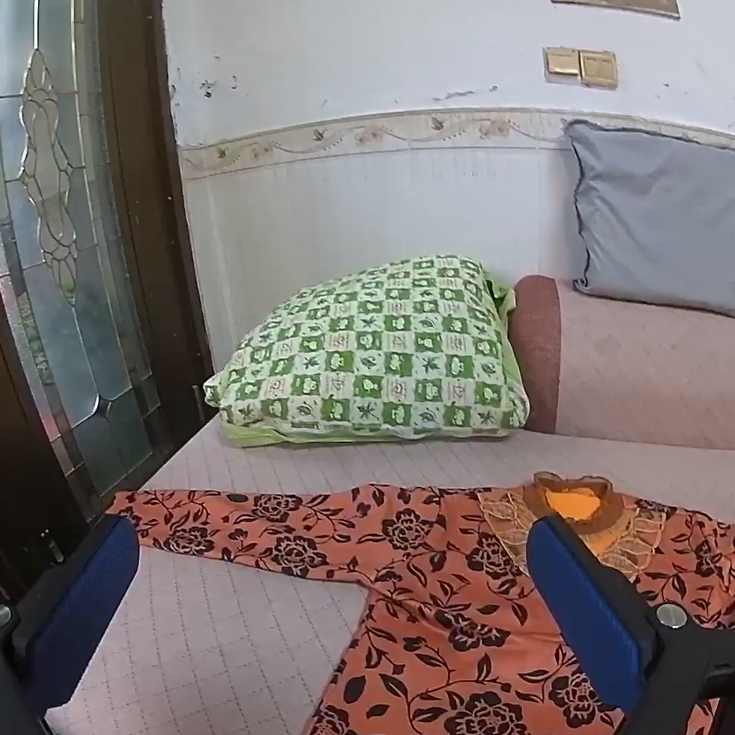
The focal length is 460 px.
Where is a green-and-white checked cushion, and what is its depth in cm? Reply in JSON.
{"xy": [399, 349], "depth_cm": 72.0}
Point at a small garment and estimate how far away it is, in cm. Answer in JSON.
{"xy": [458, 720], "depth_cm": 32.0}
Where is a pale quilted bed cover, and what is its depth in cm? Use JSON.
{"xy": [213, 662], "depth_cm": 40.5}
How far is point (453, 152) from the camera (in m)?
0.920
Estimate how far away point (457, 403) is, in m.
0.693
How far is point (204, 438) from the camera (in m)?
0.826
